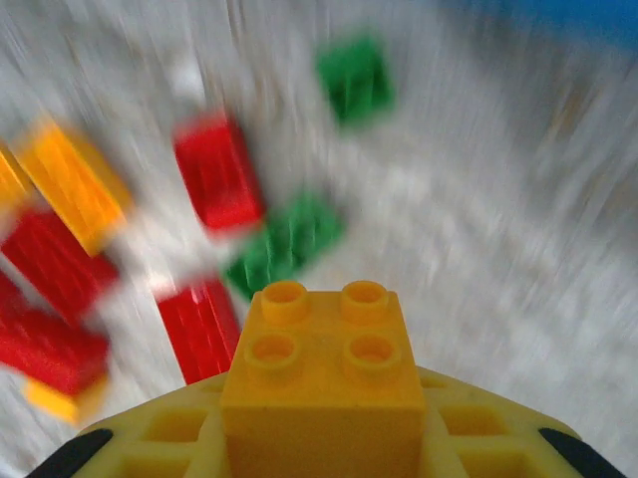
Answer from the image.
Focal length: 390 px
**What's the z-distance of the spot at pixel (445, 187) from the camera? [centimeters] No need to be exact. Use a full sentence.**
The spot at pixel (445, 187) lies at roughly 20 cm from the camera.

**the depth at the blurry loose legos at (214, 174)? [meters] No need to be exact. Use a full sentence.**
The blurry loose legos at (214, 174) sits 0.20 m from the camera.

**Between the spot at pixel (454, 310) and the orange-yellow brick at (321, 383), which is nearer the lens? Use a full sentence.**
The orange-yellow brick at (321, 383) and the spot at pixel (454, 310) differ in depth, and the closer of them is the orange-yellow brick at (321, 383).

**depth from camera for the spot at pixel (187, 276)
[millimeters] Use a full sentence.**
The z-distance from the camera to the spot at pixel (187, 276) is 230 mm.

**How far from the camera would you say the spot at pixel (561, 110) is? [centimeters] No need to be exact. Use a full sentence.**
The estimated depth of the spot at pixel (561, 110) from the camera is 19 cm.

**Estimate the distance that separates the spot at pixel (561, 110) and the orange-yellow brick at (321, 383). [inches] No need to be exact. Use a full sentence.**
The distance separating the spot at pixel (561, 110) and the orange-yellow brick at (321, 383) is roughly 8 in.

